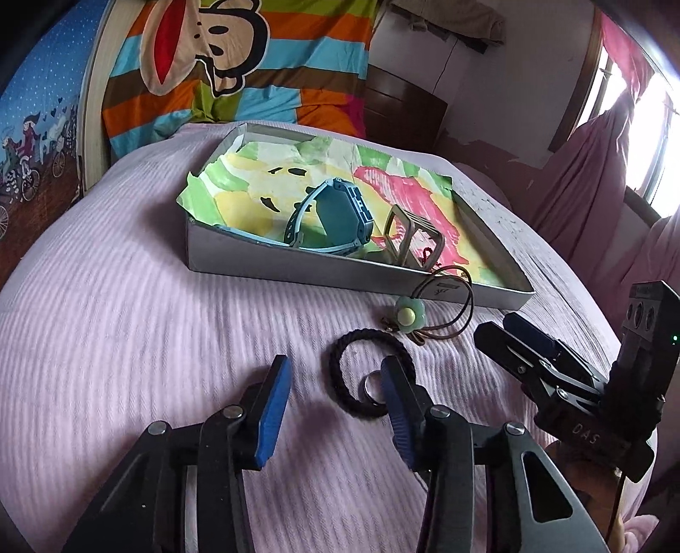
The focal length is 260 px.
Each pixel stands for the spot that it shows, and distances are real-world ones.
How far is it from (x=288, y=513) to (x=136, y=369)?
0.269 feet

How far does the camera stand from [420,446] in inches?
2.52

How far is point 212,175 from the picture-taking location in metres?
0.18

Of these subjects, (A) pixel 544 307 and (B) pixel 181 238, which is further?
(A) pixel 544 307

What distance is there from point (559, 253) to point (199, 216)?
1182mm

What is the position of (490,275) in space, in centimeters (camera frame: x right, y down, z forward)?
(19.2, -2.7, 28.5)

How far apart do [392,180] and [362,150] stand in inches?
2.39

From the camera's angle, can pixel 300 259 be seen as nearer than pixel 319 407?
No

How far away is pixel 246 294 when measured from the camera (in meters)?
0.14

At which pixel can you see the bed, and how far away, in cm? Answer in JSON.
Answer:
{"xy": [128, 319], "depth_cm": 8.8}

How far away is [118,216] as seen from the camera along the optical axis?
0.382ft

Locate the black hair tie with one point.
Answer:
[365,374]

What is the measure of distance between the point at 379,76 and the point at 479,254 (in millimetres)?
1496

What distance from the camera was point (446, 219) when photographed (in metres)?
0.35

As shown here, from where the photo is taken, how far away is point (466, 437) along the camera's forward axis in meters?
0.06

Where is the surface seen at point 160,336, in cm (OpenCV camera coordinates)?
(-7.7, 1.7, 9.6)

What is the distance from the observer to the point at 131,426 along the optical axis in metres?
0.07

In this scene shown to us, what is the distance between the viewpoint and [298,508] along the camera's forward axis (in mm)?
77

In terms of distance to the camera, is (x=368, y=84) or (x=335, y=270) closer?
(x=335, y=270)

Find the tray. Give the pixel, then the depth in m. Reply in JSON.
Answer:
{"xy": [340, 264], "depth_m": 0.153}
